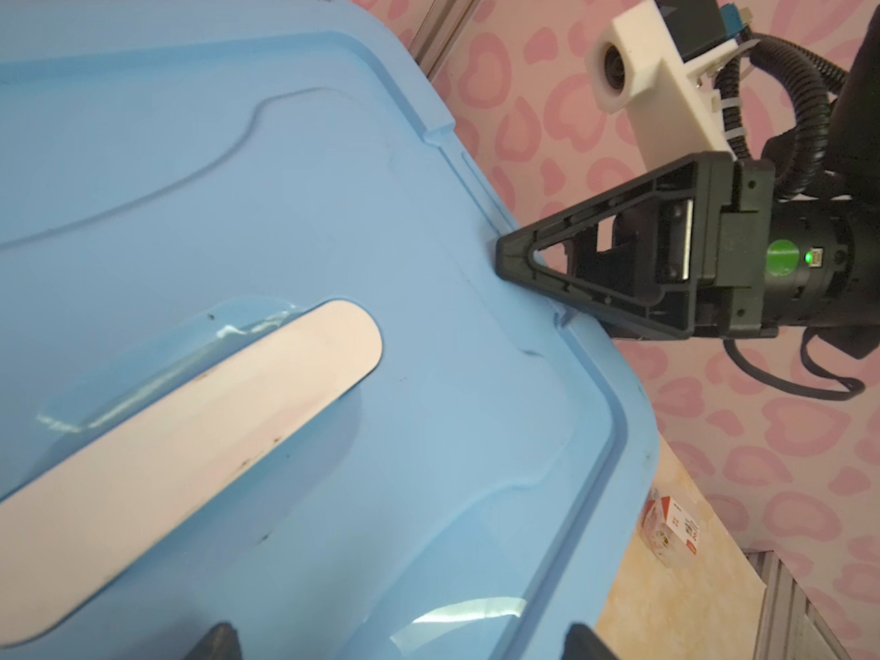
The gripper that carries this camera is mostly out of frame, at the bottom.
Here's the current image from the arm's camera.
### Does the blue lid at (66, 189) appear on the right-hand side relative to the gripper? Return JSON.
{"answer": false}

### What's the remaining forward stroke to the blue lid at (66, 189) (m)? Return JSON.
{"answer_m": 0.063}

